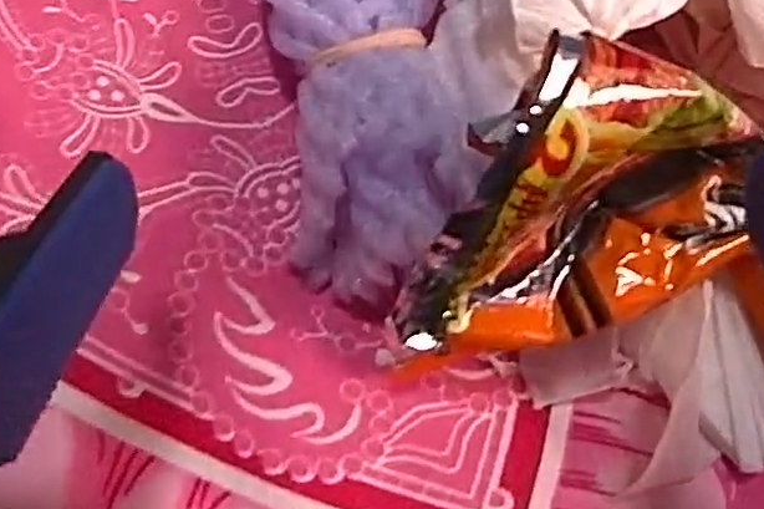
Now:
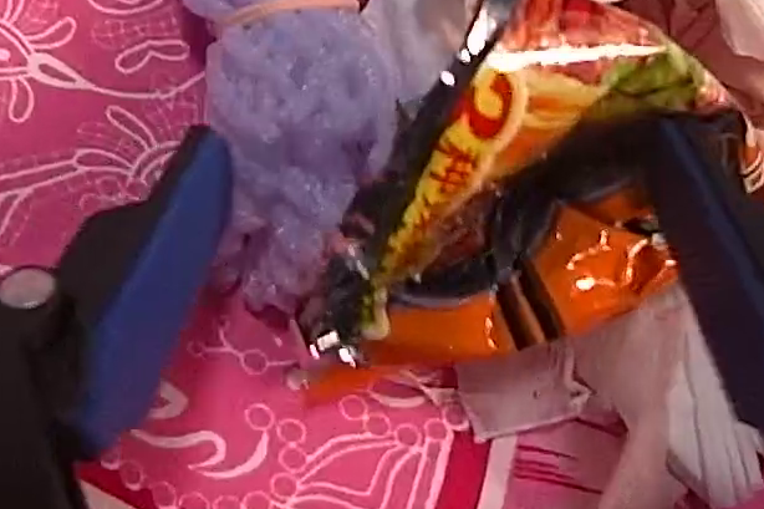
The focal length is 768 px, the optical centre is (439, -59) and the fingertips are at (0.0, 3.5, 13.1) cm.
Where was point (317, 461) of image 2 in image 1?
[402, 426]
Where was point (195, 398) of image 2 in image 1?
[299, 376]
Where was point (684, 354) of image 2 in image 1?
[715, 335]
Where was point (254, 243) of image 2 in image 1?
[340, 244]
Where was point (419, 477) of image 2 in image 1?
[489, 439]
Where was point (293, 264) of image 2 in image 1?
[376, 258]
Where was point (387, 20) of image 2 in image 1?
[450, 51]
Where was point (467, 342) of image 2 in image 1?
[531, 332]
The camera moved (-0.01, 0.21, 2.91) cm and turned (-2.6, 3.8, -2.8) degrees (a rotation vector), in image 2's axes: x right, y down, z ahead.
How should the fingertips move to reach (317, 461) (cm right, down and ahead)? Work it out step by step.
Same point in image 1: (402, 426)
Lens distortion: too large to triangulate
Depth by eye ≈ 11.6 cm
Right of the camera ≈ -2.2 cm
Down from the camera ≈ 9.5 cm
From the fingertips = (right, down, depth) − fingertips = (-2.2, 9.5, 11.6) − (0.0, 3.5, 13.1) = (-2.2, 6.0, -1.5) cm
Would the fingertips close on that exact spot? no
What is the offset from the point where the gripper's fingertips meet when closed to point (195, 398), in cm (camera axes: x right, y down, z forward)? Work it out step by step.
Same point in image 1: (299, 376)
Lens distortion: too large to triangulate
Depth by eye ≈ 11.6 cm
Right of the camera ≈ -4.4 cm
Down from the camera ≈ 8.3 cm
From the fingertips = (right, down, depth) − fingertips = (-4.4, 8.3, 11.6) − (0.0, 3.5, 13.1) = (-4.4, 4.8, -1.5) cm
Would the fingertips close on that exact spot? no
